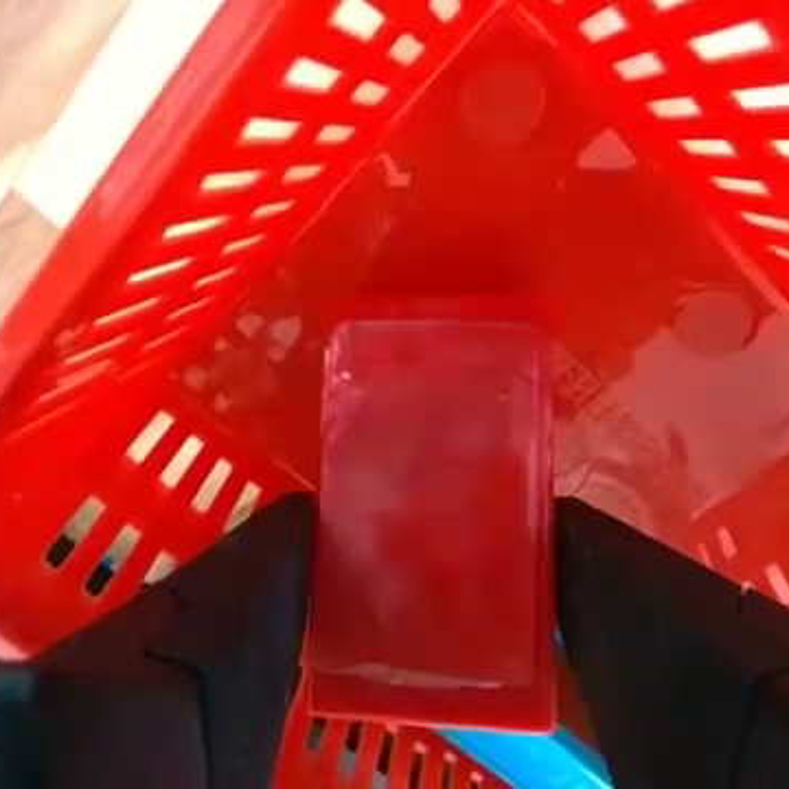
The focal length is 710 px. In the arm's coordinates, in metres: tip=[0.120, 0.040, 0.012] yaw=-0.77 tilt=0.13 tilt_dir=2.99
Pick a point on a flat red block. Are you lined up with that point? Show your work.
Flat red block: at (432, 516)
Spot straight below the gripper: (426, 525)
Offset right in the picture ≈ 0.000 m
Offset up in the picture ≈ 0.008 m
Picture right, in the arm's axes = (cos(yaw), sin(yaw)) = (cos(-0.77), sin(-0.77)) = (0.718, -0.696)
Picture up, in the arm's axes = (-sin(yaw), cos(yaw)) = (0.696, 0.718)
Move = offset right × picture right + offset up × picture up = 0.000 × (0.718, -0.696) + 0.008 × (0.696, 0.718) = (0.006, 0.006) m
Target = tip + move = (0.120, 0.040) + (0.006, 0.006) = (0.126, 0.046) m
Distance to move = √(0.006² + 0.006²) = 0.008 m
Lined up (within 0.02 m)? 0.008 < 0.02, so yes
